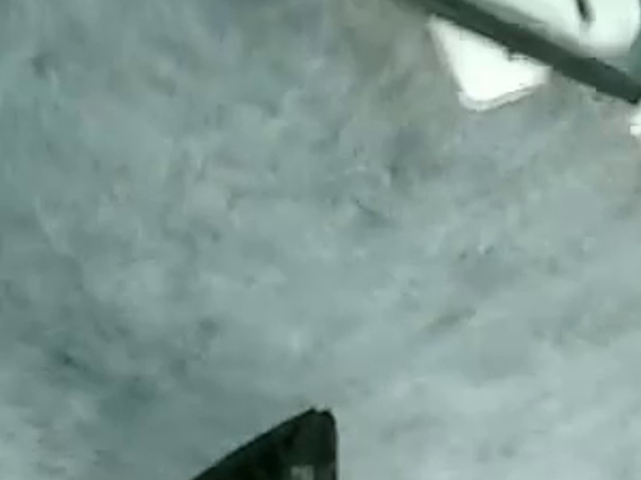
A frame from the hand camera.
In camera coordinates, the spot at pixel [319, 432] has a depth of 0.12 m.
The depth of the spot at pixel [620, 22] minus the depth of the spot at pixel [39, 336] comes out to -0.05 m.
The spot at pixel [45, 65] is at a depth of 0.17 m.
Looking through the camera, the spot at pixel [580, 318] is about 0.18 m away.
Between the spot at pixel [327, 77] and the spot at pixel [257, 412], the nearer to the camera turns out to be the spot at pixel [327, 77].
